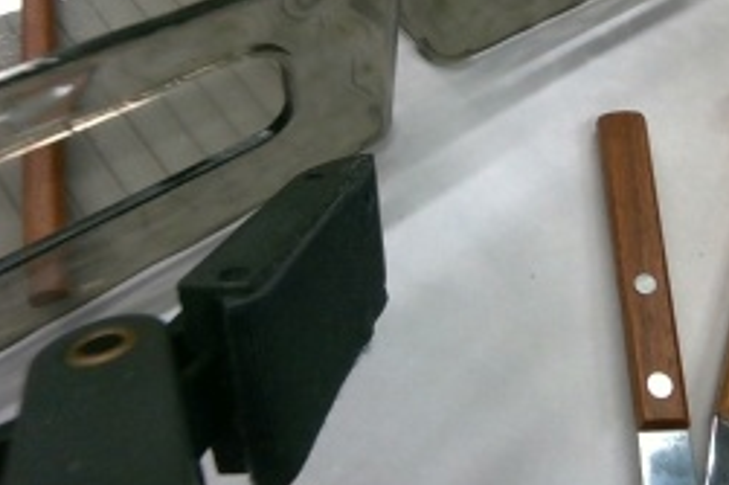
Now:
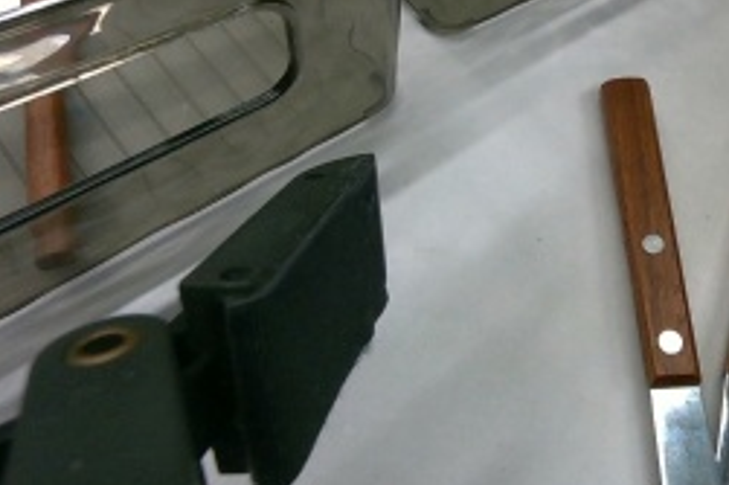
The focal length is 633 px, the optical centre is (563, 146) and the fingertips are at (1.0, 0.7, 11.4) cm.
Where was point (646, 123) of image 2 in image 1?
[641, 158]
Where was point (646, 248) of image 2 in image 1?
[638, 288]
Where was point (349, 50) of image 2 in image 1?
[347, 86]
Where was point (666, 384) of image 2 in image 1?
[654, 428]
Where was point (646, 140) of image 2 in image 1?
[640, 176]
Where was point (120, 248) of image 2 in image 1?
[114, 283]
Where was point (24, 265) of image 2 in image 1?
[18, 303]
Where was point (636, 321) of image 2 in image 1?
[626, 359]
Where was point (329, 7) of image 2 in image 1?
[327, 46]
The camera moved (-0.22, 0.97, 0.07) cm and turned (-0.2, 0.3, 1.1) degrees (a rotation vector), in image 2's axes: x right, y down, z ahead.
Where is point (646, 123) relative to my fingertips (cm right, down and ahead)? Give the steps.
Same point in image 1: (641, 158)
Lens distortion: small
Corrected for the turn = (641, 158) rotated by (0.2, -0.3, -1.1) degrees = (638, 154)
Shift in y = 154 − 123 = 31 px
Pixels from centre = 154 − 146 = 8 px
Depth = (focal length × move down − pixels from centre × move ahead) / shift = (633 × 0.97 − 8 × 0.07) / 31 = (614.01 − 0.56) / 31 = 613.45 / 31 = 19.8 cm
Right of the camera = (x − centre x) × depth / focal length = (646 − 563) × 19.8 / 633 = 2.6 cm
Down from the camera = (y − centre y) × depth / focal length = (123 − 146) × 19.8 / 633 = -0.7 cm
From the fingertips = (right, down, depth) − fingertips = (2.6, -0.7, 19.8) − (1.0, 0.7, 11.4) = (1.6, -1.4, 8.4) cm
Between the fingers? no
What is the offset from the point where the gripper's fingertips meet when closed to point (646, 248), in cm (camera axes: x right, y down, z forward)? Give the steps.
Same point in image 1: (638, 288)
Lens distortion: small
Corrected for the turn = (638, 288) rotated by (0.2, -0.3, -1.1) degrees = (637, 284)
Shift in y = 284 − 248 = 36 px
Pixels from centre = 284 − 146 = 138 px
Depth = (focal length × move down − pixels from centre × move ahead) / shift = (633 × 0.97 − 138 × 0.07) / 36 = (614.01 − 9.66) / 36 = 604.35 / 36 = 16.8 cm
Right of the camera = (x − centre x) × depth / focal length = (646 − 563) × 16.8 / 633 = 2.2 cm
Down from the camera = (y − centre y) × depth / focal length = (248 − 146) × 16.8 / 633 = 2.7 cm
From the fingertips = (right, down, depth) − fingertips = (2.2, 2.7, 16.8) − (1.0, 0.7, 11.4) = (1.2, 2.0, 5.4) cm
Between the fingers? no
